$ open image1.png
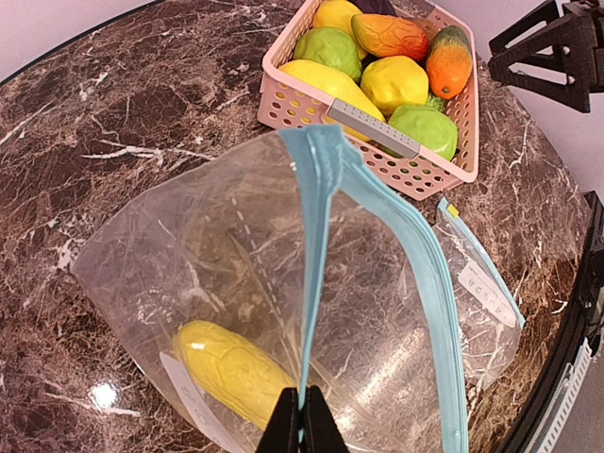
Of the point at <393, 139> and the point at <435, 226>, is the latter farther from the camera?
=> Yes.
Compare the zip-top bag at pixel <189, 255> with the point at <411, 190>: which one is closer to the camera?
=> The zip-top bag at pixel <189, 255>.
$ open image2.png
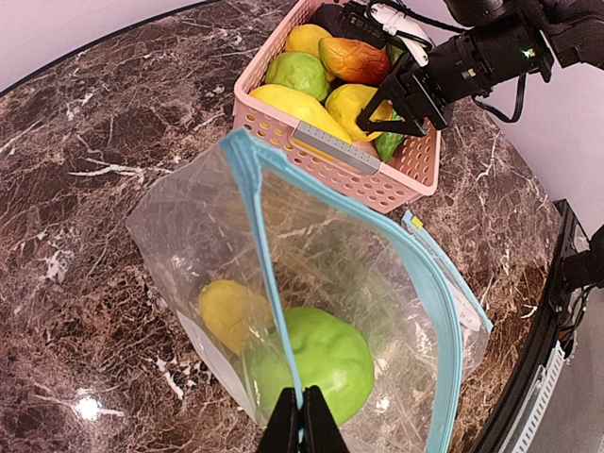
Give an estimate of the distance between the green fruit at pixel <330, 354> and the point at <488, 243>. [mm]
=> ~360 millimetres.
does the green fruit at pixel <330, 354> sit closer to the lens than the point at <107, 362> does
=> Yes.
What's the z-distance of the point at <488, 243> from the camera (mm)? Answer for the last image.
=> ~408 millimetres.
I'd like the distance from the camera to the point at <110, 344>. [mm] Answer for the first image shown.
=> ~216 millimetres.
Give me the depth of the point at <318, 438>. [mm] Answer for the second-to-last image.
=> ~63 millimetres.
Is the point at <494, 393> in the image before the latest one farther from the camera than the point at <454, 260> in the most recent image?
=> No.
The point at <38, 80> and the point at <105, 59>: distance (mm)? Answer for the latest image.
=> ~92 millimetres.
